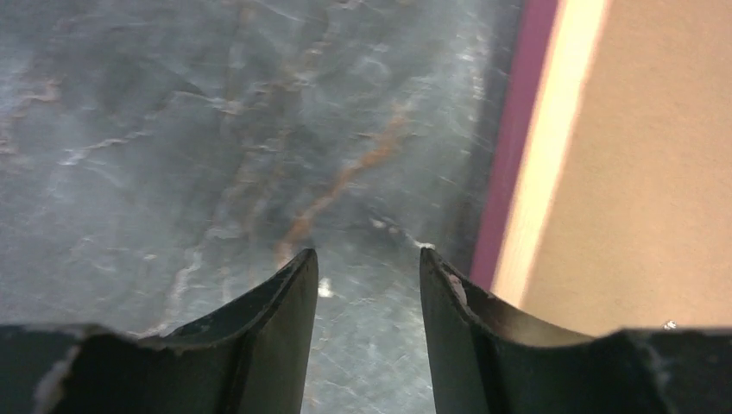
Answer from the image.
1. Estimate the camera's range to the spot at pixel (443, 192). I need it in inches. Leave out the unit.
5.9
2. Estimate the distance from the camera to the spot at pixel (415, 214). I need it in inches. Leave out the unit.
6.0
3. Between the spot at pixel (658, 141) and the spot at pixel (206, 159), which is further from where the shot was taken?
spot at pixel (658, 141)
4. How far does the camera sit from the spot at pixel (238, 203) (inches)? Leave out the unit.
5.5
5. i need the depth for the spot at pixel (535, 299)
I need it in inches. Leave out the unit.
7.0
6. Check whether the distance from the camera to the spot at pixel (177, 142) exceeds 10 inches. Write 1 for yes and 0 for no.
0
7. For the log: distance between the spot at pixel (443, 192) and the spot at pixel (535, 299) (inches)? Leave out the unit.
3.0
